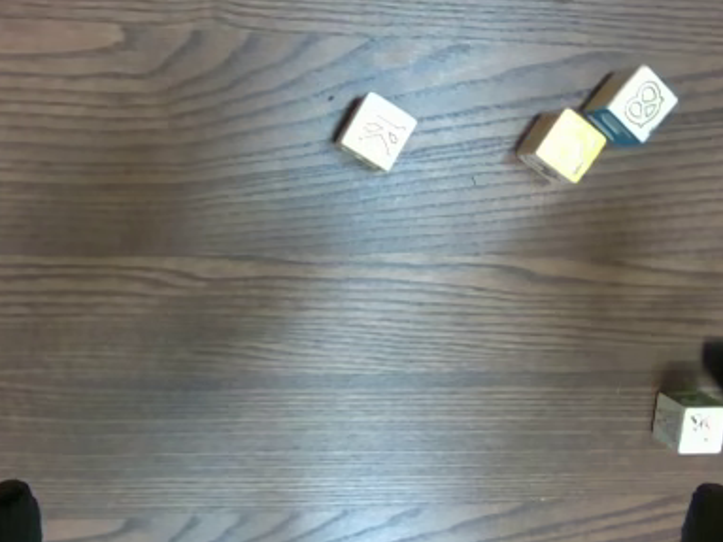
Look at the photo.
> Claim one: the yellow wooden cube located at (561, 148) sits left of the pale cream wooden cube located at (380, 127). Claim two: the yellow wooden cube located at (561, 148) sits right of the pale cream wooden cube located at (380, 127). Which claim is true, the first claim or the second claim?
The second claim
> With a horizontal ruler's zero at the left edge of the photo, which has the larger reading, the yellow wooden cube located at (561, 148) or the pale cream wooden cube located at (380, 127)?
The yellow wooden cube
